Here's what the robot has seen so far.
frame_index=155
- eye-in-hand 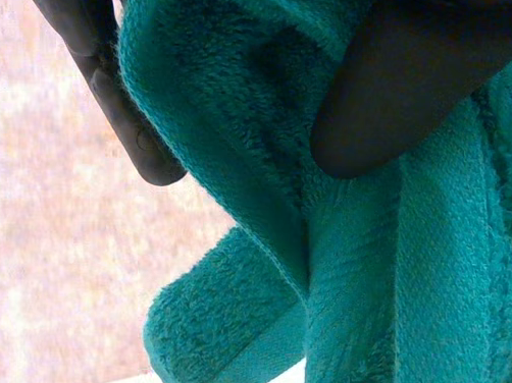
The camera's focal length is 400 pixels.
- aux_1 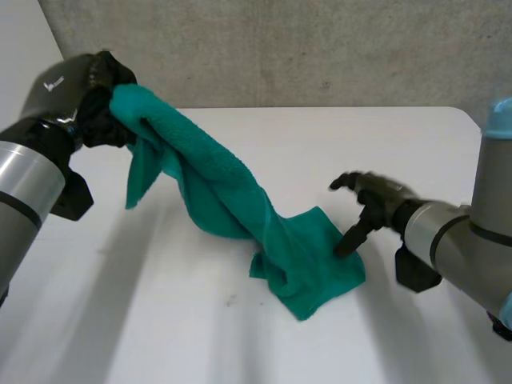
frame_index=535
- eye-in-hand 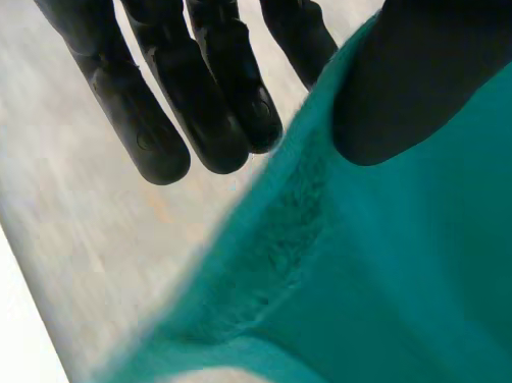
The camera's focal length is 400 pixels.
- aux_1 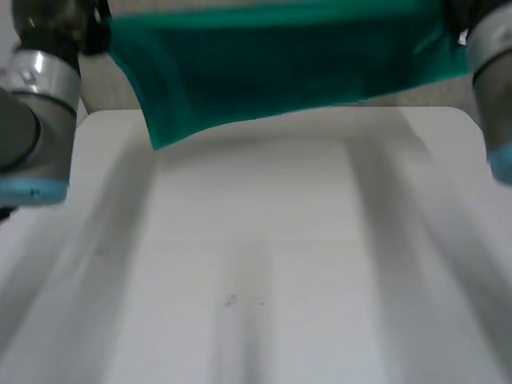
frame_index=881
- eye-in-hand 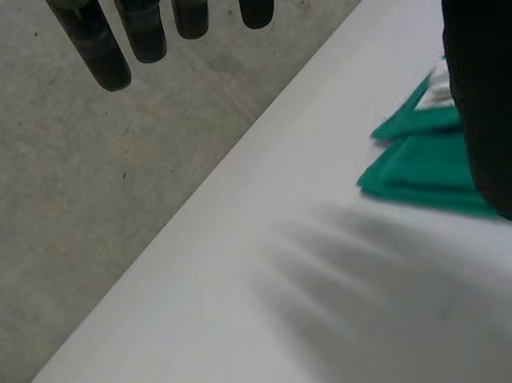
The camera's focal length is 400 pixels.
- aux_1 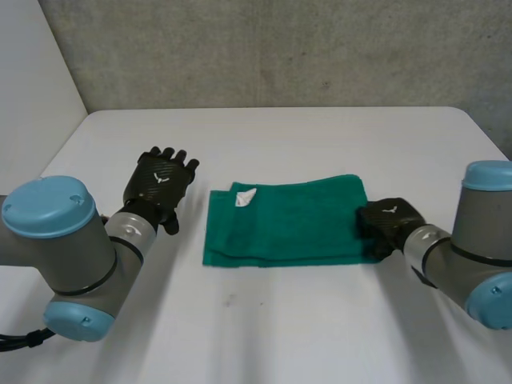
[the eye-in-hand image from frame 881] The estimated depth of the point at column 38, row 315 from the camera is 60 cm.
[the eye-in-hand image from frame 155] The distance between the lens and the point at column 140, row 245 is 68 cm.
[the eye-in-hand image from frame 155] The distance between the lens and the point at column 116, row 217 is 67 cm.
